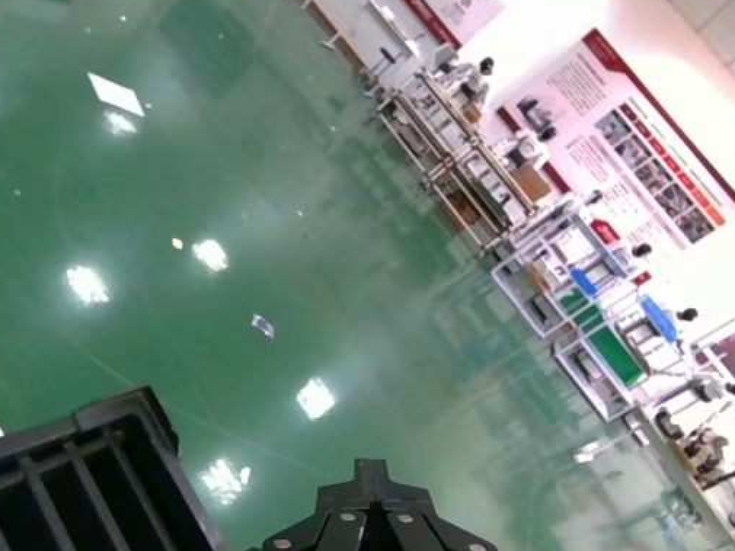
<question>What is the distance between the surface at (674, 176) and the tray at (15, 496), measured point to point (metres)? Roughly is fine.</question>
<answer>6.8 metres or so.</answer>
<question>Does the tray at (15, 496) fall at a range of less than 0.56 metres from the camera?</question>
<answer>yes</answer>
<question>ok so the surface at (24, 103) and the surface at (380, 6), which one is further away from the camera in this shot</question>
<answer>That would be the surface at (380, 6).</answer>
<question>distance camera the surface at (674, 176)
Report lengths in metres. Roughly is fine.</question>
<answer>That's 6.1 metres.</answer>
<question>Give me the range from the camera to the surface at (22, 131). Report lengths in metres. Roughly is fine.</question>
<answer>The depth is 1.9 metres.</answer>
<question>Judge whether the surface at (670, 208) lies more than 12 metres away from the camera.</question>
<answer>no</answer>
